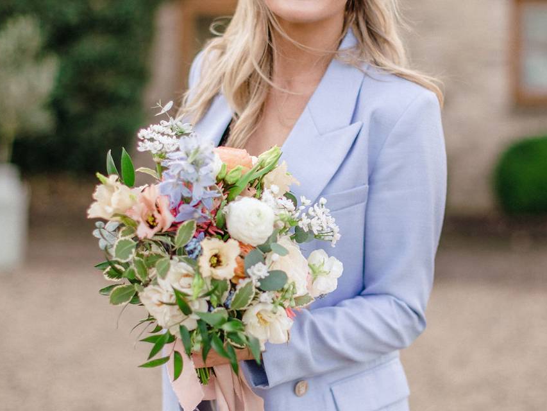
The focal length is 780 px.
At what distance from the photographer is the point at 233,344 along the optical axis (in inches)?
62.2

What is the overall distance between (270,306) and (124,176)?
40 centimetres

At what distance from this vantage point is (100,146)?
35.6 feet

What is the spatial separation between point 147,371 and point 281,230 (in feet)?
15.0

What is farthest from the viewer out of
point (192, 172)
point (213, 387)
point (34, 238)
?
point (34, 238)

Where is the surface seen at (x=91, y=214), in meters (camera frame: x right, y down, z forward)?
(-0.36, 0.02, 1.54)

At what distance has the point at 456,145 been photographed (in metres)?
12.0

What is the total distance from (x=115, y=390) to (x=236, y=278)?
4.25 metres

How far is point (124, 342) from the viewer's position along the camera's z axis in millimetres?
6468

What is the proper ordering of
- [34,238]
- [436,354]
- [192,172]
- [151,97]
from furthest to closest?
1. [151,97]
2. [34,238]
3. [436,354]
4. [192,172]

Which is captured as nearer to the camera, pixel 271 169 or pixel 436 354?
pixel 271 169

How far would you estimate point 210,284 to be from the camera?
59.2 inches

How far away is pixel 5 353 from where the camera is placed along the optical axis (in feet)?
20.2

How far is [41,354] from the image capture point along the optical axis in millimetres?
6167

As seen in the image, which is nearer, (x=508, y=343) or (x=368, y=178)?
(x=368, y=178)

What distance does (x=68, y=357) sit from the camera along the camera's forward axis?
6.12 m

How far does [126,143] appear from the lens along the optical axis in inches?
430

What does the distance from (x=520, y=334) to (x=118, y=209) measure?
5.85 metres

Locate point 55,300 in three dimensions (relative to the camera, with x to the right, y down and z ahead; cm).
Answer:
(-212, 92, 764)

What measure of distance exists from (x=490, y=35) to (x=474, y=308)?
5941 mm

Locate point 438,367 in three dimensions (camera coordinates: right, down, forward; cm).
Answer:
(126, 124, 596)

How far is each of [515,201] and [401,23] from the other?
9684 millimetres

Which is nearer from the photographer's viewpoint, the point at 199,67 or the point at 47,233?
the point at 199,67
